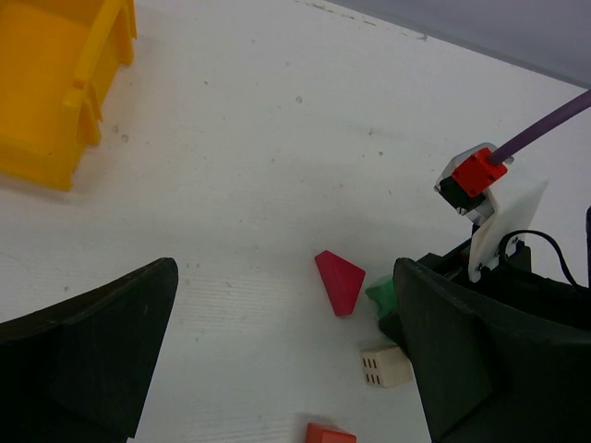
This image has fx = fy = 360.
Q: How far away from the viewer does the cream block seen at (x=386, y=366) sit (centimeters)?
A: It's about 30.3 centimeters away.
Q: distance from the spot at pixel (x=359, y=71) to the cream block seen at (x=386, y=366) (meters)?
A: approx 0.335 meters
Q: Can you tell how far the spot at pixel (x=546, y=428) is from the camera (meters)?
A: About 0.061 meters from the camera.
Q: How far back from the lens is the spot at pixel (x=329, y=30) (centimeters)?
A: Estimated at 44.0 centimeters.
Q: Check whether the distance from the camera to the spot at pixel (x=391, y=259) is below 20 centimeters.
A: No
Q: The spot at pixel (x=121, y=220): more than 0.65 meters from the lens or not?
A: No
